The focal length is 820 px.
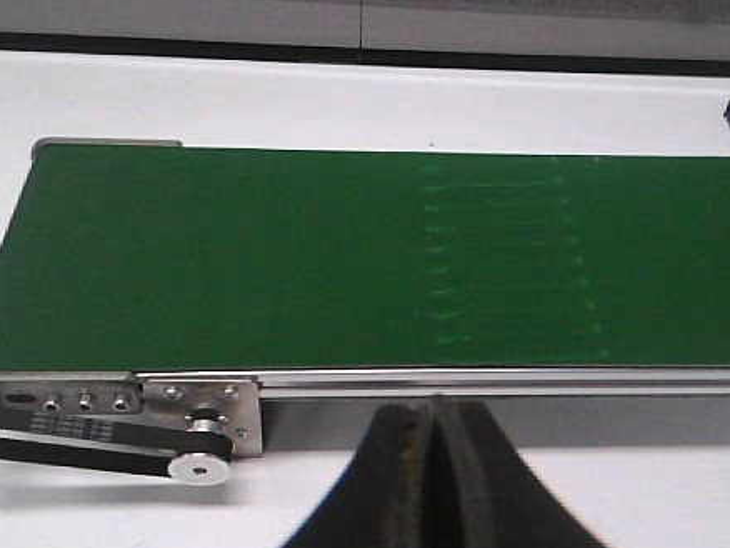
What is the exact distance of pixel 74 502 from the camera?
0.397 m

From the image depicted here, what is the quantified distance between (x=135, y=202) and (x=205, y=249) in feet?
0.165

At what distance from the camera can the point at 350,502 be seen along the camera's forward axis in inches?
3.52

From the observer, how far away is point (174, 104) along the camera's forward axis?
1.949ft

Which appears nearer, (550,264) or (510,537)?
(510,537)

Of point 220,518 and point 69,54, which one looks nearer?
point 220,518

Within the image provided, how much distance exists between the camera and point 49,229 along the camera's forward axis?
418mm

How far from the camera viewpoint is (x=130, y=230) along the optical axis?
1.372 ft

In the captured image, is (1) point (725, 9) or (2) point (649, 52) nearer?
(1) point (725, 9)

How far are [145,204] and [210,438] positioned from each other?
0.434 ft

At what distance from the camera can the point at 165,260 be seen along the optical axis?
40.5 cm

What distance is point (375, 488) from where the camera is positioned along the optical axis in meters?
0.093

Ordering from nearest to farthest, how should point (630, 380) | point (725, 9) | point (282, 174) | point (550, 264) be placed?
point (630, 380) < point (550, 264) < point (282, 174) < point (725, 9)

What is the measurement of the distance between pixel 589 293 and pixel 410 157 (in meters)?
0.129

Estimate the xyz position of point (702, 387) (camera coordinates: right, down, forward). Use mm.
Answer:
(159, 54, 377)

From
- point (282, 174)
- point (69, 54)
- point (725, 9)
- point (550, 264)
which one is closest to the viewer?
point (550, 264)

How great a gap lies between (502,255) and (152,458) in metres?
0.191

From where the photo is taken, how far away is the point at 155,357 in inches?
14.47

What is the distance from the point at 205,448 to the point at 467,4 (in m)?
0.379

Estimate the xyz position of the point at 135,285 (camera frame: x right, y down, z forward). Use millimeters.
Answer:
(-107, 5, 395)

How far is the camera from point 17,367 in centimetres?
36.3

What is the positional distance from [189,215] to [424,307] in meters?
0.132

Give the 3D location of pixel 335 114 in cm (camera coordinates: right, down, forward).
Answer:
(-2.1, -11.6, 59.3)
